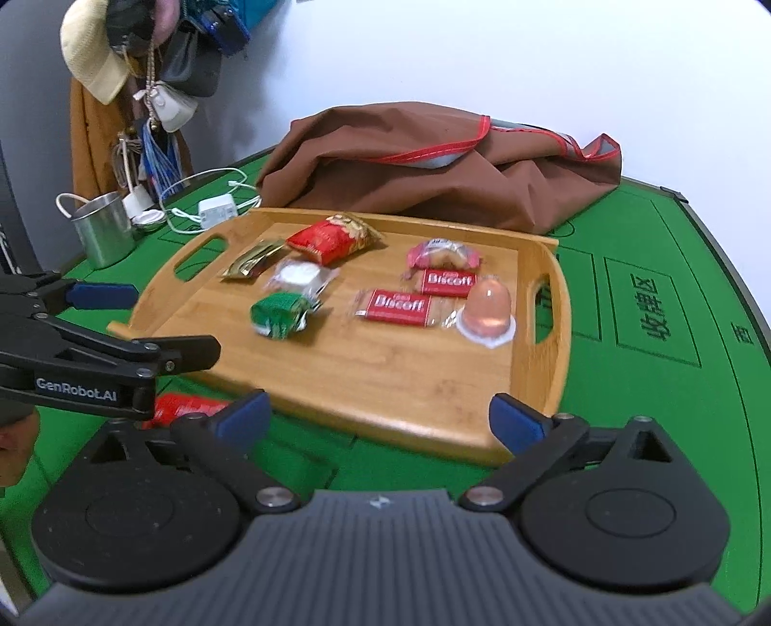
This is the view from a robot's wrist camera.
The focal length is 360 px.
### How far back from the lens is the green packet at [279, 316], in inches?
10.0

